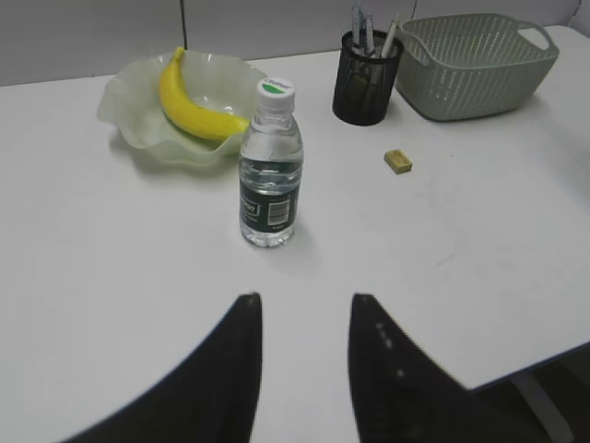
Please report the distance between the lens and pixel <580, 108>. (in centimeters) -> The depth is 71 cm.
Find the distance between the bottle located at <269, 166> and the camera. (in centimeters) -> Approximately 39 cm.
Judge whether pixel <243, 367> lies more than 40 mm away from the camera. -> yes
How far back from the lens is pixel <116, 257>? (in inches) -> Somewhere near 17 in.
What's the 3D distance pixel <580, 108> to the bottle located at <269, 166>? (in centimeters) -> It's about 57 cm.
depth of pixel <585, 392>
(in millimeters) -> It's about 1099 mm away.
